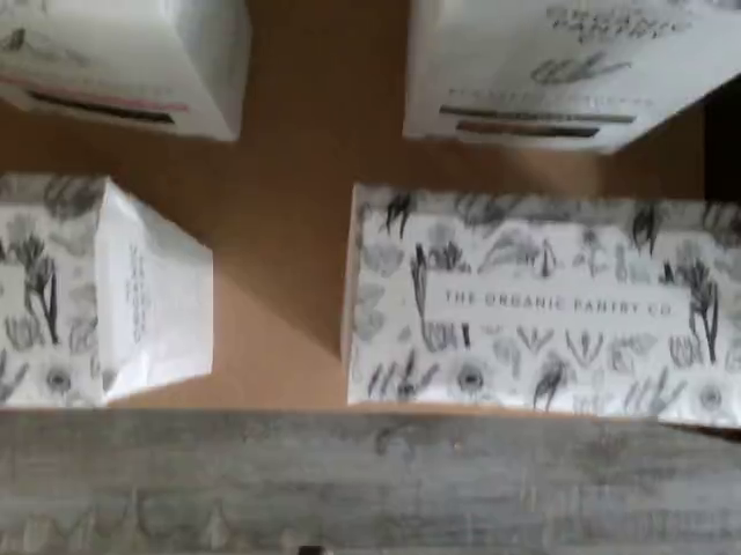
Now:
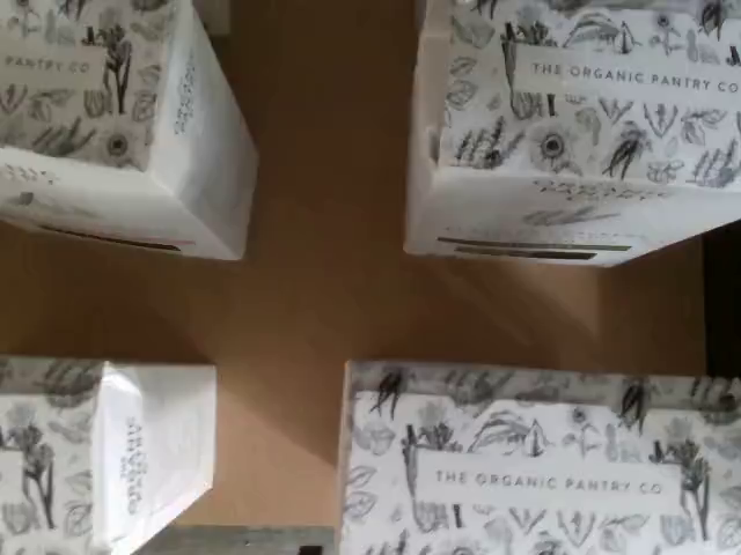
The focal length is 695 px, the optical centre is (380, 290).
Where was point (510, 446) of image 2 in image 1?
[519, 267]
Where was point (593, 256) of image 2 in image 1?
[596, 132]
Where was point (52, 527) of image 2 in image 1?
[57, 343]
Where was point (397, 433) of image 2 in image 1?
[406, 252]
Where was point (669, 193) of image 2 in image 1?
[683, 25]
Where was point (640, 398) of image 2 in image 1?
[651, 221]
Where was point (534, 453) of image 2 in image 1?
[543, 274]
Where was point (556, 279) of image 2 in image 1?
[557, 163]
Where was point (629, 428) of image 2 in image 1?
[639, 250]
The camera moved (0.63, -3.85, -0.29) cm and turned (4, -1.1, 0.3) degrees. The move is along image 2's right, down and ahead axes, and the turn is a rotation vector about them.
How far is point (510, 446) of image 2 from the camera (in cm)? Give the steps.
Same point in image 1: (519, 267)
Lens distortion: small
With the camera's turn undone = (519, 267) rotated by (-4, 1.1, -0.3) degrees = (533, 315)
Disparity in y = 315 - 446 = -131 px
Pixels from centre = 315 - 290 = 25 px
Depth = (focal length · move down - pixels from centre · move ahead) / disparity = (695 · (-3.85) - 25 · (-0.29)) / (-131) = (-2675.75 - (-7.25)) / (-131) = -2668.5 / (-131) = 20.4 cm
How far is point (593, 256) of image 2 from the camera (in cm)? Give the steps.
Same point in image 1: (596, 132)
Lens distortion: small
With the camera's turn undone = (596, 132) rotated by (-4, 1.1, -0.3) degrees = (607, 180)
Disparity in y = 180 - 256 = -76 px
Pixels from centre = 180 - 290 = -110 px
Depth = (focal length · move down - pixels from centre · move ahead) / disparity = (695 · (-3.85) - (-110) · (-0.29)) / (-76) = (-2675.75 - 31.9) / (-76) = -2707.65 / (-76) = 35.6 cm
